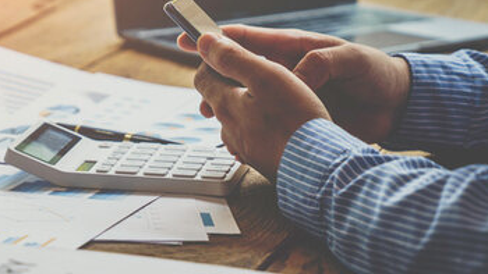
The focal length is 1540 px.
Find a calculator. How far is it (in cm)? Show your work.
Pixel: (123, 164)
Edge pixels: (6, 150), (243, 175)
Span in the image = √((243 − 6)² + (175 − 150)²) = 238 px
Real span ≈ 17.1 cm
Depth = focal length × real span ÷ span in the image = 1540 × 17.1 ÷ 238 = 110.6 cm
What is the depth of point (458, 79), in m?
1.192
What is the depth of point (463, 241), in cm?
95.1
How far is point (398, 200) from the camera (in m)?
0.977
